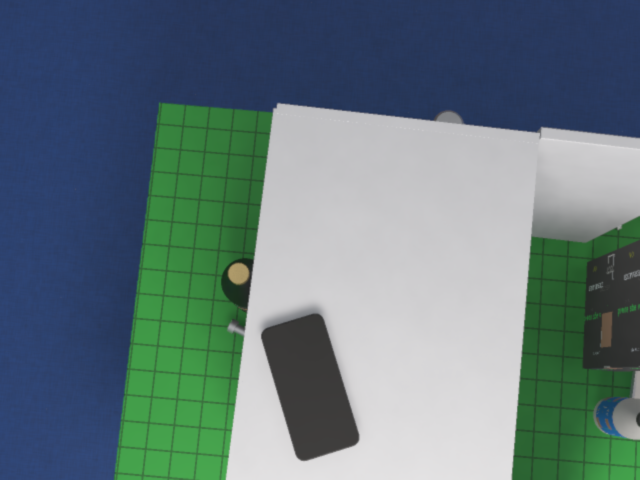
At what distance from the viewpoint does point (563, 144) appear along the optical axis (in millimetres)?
1025

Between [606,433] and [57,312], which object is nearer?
[606,433]

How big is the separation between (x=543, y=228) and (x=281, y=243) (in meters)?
0.686

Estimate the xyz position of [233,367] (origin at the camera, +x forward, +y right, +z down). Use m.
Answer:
(1.581, -0.154, 0.226)

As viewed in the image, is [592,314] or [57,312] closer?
[592,314]

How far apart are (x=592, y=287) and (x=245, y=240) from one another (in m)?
0.622

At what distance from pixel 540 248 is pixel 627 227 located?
16.5 cm

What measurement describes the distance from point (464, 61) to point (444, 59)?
0.176 ft

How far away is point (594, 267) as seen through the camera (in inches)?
61.54

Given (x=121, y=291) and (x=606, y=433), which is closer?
(x=606, y=433)

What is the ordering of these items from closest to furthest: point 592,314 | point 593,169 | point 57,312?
point 593,169
point 592,314
point 57,312

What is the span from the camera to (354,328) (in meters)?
0.979

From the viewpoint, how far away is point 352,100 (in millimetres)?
2363

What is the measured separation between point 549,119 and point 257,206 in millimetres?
1060

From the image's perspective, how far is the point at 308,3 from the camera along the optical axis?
2404mm

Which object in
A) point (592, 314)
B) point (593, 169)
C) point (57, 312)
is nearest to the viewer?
point (593, 169)

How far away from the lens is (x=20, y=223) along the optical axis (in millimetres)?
2310

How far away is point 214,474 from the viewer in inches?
61.14

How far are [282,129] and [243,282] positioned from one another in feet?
1.160

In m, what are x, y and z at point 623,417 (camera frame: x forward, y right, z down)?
(1.439, 0.490, 0.287)

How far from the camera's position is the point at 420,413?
0.966m

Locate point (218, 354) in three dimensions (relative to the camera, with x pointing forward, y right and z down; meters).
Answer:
(1.585, -0.181, 0.204)

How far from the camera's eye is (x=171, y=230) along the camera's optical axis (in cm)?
161.8
